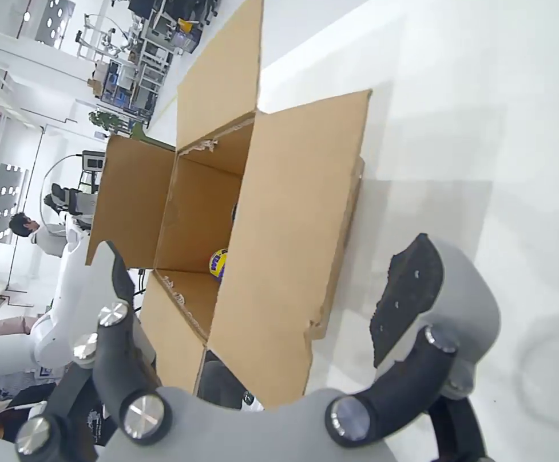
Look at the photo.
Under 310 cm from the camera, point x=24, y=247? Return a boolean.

False

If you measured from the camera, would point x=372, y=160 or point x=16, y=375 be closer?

Of the two, point x=372, y=160 and point x=16, y=375, the one nearest the camera is point x=372, y=160.

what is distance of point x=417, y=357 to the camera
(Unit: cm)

From where the picture was taken, point x=417, y=357 is about 6.6 cm away.

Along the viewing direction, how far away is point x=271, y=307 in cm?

Relative to the camera, point x=271, y=307 sits at a depth of 20.4 cm.

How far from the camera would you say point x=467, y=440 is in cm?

The depth of point x=467, y=440 is 6.9 cm.

